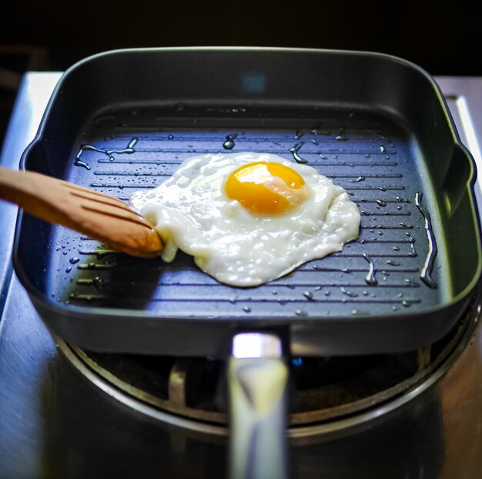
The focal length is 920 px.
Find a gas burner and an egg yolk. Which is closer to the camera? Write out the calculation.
Gas burner: at (309, 383), depth ≈ 43.8 cm
Egg yolk: at (266, 188), depth ≈ 48.4 cm
Depths: 43.8 < 48.4
Answer: gas burner
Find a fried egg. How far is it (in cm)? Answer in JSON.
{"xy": [249, 216], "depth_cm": 48.1}
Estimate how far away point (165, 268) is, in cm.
46.4
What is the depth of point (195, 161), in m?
0.518
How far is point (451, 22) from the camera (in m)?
0.690
